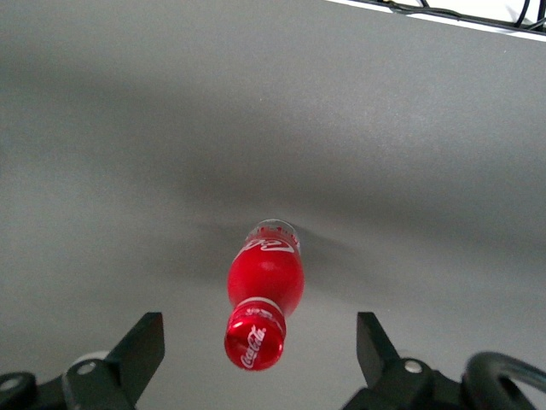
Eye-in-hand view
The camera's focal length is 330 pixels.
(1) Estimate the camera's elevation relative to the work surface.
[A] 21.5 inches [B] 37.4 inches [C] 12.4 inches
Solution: C
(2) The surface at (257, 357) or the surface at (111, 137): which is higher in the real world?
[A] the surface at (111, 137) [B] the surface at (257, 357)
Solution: B
